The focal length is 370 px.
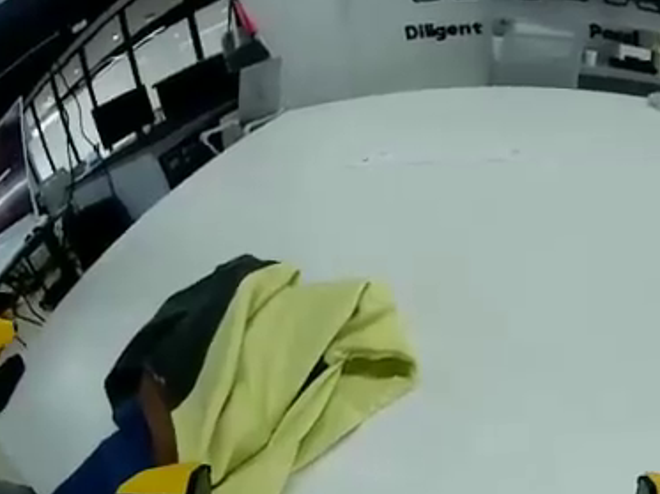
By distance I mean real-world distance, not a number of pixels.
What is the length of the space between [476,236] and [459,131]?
35.2cm

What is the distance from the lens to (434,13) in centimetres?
220.4

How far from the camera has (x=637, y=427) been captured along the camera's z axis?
13.9cm

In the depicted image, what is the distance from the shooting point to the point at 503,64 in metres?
1.649

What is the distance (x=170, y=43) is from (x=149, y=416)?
14.500ft

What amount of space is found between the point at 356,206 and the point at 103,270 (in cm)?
45.2

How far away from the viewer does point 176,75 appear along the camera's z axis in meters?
3.317

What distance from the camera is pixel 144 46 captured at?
11.785 feet

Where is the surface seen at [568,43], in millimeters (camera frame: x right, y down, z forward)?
(1109, -1108, 1418)

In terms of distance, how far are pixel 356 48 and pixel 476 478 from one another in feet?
9.327

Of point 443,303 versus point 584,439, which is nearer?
point 584,439

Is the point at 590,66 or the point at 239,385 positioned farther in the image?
the point at 590,66

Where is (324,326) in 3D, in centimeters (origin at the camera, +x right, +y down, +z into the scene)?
(-0.4, 5.3, 24.6)

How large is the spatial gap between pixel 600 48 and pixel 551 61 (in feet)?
3.032

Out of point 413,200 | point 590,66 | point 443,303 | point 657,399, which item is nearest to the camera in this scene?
point 657,399

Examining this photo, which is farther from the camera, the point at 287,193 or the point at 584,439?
the point at 287,193

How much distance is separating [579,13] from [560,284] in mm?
2686

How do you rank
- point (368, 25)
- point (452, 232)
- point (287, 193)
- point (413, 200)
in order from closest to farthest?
point (452, 232) → point (413, 200) → point (287, 193) → point (368, 25)

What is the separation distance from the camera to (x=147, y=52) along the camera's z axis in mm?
3618

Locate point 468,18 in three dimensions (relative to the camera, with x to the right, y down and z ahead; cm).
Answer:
(83.6, -164.2, 214.4)

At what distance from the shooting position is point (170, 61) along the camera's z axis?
359.3cm

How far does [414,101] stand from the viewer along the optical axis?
3.019 ft

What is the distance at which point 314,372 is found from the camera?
0.234 meters
